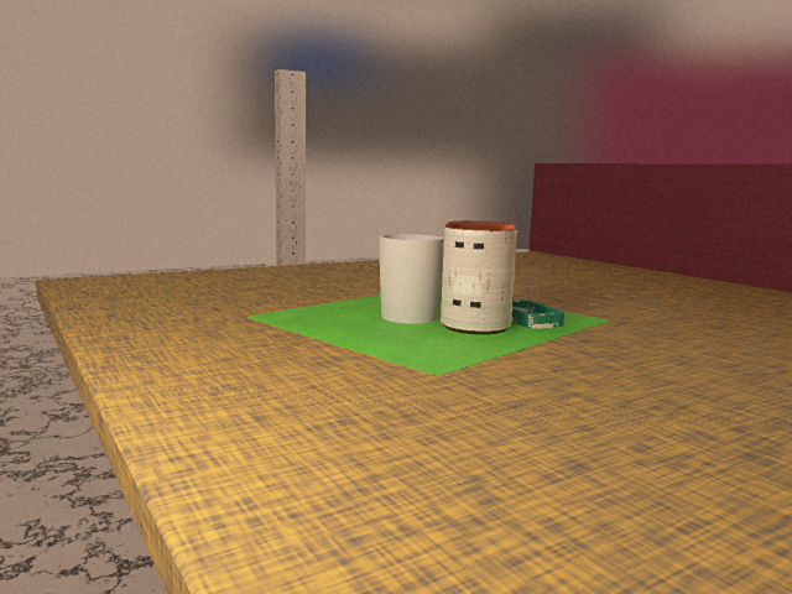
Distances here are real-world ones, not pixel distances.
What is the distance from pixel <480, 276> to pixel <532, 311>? 0.13 metres
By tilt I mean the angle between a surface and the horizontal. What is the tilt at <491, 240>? 90 deg
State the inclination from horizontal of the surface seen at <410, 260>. 88 deg
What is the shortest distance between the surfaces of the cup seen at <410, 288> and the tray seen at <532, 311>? 0.07 metres
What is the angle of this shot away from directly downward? 79 deg
